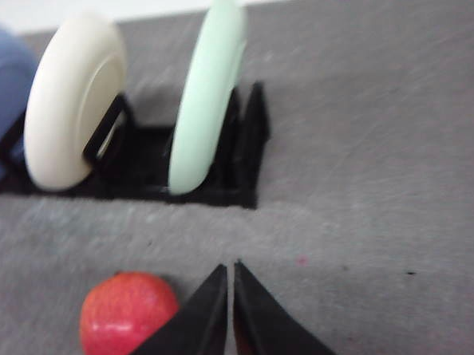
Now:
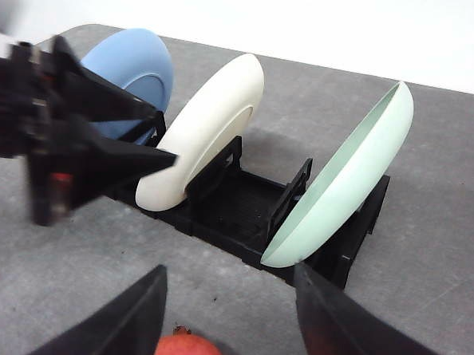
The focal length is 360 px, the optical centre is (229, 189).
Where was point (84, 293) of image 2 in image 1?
[27, 286]
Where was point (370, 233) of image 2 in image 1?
[268, 139]
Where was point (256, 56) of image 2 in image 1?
[127, 18]
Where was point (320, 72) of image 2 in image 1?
[191, 14]
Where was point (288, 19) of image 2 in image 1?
out of view
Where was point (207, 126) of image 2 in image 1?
[73, 85]
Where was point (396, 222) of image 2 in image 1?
[288, 122]
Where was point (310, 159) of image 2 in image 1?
hidden
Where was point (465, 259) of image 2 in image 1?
[348, 131]
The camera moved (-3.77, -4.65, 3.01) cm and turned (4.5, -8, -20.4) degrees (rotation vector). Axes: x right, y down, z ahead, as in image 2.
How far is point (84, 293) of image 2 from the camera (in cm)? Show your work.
Same point in image 1: (27, 286)
Lens distortion: small
Without the rotation = (27, 286) rotated by (-4.5, 8, 20.4) degrees = (61, 244)
Disparity in y = 244 - 293 = -49 px
Pixels from centre = 244 - 189 = 55 px
Depth = (focal length · move down - pixels from centre · move ahead) / disparity = (360 · (-4.65) - 55 · 3.01) / (-49) = (-1674 - 165.55) / (-49) = -1839.55 / (-49) = 37.5 cm
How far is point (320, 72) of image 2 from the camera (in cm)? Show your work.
Same point in image 1: (191, 14)
Lens distortion: small
Without the rotation = (191, 14) rotated by (-4.5, 8, 20.4) degrees = (298, 53)
Disparity in x = 298 - 320 = -22 px
Pixels from centre = 298 - 229 = 69 px
Depth = (focal length · move right - pixels from centre · move ahead) / disparity = (360 · (-3.77) - 69 · 3.01) / (-22) = (-1357.2 - 207.69) / (-22) = -1564.89 / (-22) = 71.1 cm
